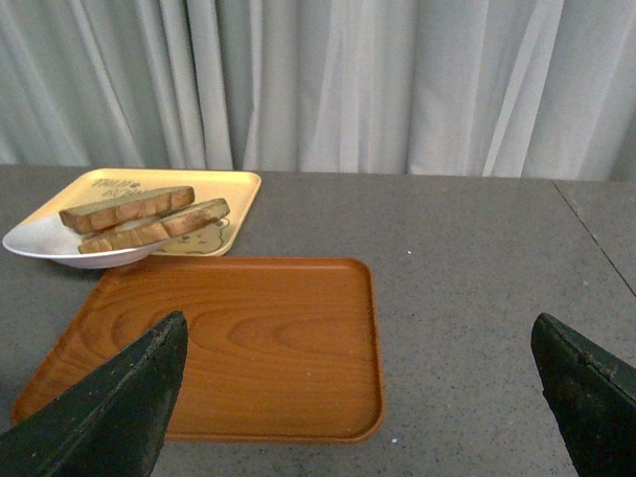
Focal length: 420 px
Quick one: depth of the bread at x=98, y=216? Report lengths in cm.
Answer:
44.4 centimeters
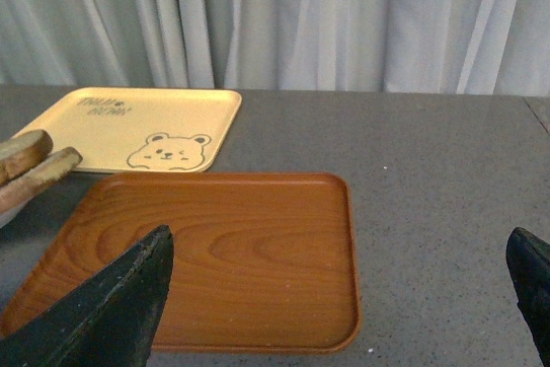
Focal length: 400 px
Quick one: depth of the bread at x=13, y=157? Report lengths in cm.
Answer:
38.4 centimeters
